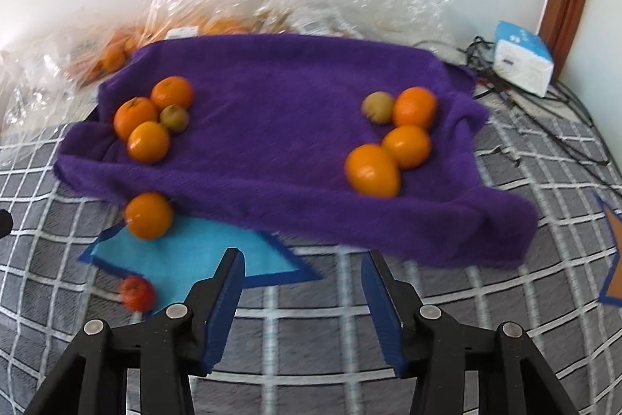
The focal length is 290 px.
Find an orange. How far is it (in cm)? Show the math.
Position in the image: (372, 173)
Edge pixels: (344, 171), (398, 171)
Apparent span = 398 - 344 = 54 px
True span: about 3.5 cm
Distance = focal length * true span / apparent span = 290 * 3.5 / 54 = 18.8 cm
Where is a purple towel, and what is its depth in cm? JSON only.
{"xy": [276, 124], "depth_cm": 23.8}
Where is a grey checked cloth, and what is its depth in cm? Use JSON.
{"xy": [302, 391], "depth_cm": 12.0}
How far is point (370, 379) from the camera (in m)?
0.123
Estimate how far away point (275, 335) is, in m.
0.141
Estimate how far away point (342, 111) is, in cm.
24.5
